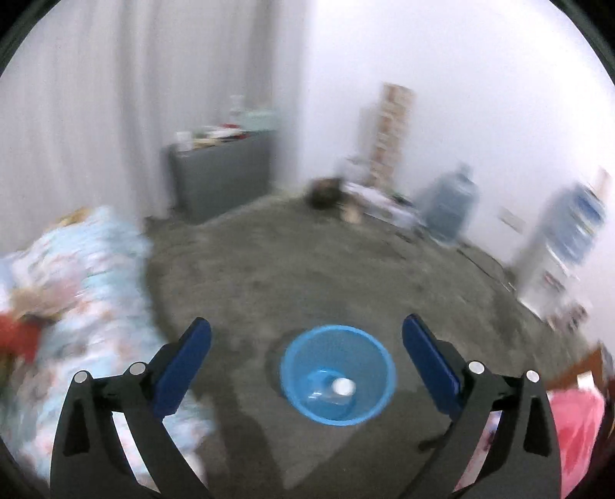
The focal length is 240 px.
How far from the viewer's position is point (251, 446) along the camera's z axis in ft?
1.539

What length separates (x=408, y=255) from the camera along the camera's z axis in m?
1.099

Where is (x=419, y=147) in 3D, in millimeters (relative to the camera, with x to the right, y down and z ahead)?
(694, -656, 1227)

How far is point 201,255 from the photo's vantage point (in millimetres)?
1003

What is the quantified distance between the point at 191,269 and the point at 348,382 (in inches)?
30.25

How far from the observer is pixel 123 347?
0.734ft

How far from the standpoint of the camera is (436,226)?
1.219 metres

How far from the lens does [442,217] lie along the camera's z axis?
3.826 ft

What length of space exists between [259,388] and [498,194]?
1.503 m

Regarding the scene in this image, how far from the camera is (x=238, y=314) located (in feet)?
2.613

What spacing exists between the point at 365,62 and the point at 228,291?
5.204 ft

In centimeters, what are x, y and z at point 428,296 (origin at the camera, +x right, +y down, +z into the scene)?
(52.0, 18.3, 90.4)

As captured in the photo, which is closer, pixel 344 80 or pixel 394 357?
pixel 394 357

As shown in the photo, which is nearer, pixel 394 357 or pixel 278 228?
pixel 394 357

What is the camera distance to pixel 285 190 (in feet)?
4.928

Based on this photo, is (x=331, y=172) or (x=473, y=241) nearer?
(x=473, y=241)

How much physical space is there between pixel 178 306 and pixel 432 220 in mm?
1359

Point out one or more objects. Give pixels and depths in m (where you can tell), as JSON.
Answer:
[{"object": "pink cloth", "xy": [577, 434]}, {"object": "bottle", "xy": [338, 390], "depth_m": 0.545}]
